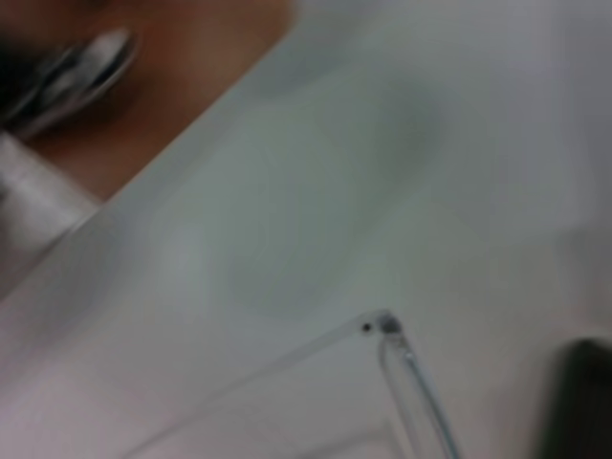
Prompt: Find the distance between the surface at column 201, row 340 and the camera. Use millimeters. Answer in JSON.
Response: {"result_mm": 272}

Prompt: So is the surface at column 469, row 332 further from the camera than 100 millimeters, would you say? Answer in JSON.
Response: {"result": true}

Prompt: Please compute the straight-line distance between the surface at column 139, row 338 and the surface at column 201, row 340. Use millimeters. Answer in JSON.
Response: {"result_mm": 28}

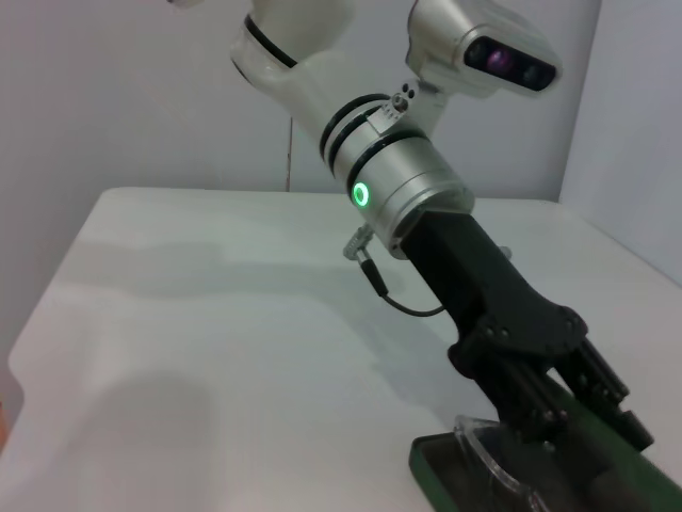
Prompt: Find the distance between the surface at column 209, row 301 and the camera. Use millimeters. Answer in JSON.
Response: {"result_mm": 555}

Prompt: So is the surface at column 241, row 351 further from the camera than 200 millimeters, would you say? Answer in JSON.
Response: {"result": true}

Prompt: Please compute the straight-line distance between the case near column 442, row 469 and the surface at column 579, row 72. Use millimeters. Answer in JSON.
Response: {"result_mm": 642}

